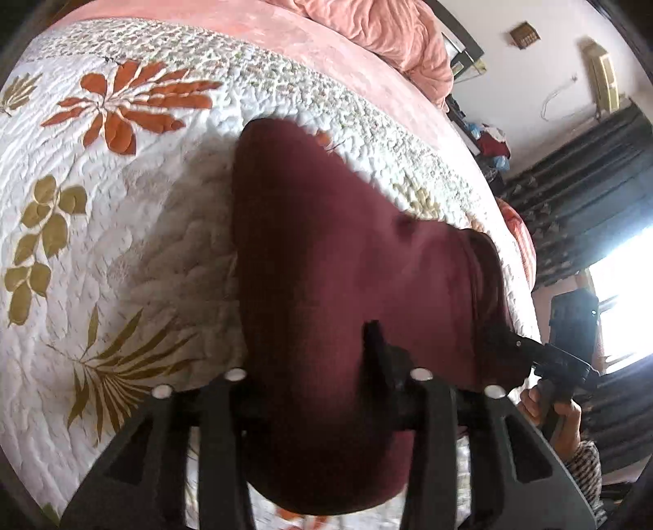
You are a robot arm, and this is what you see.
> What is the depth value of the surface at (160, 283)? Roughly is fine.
13 cm
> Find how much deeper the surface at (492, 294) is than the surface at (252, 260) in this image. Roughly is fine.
9 cm
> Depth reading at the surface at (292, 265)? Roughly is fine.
12 cm
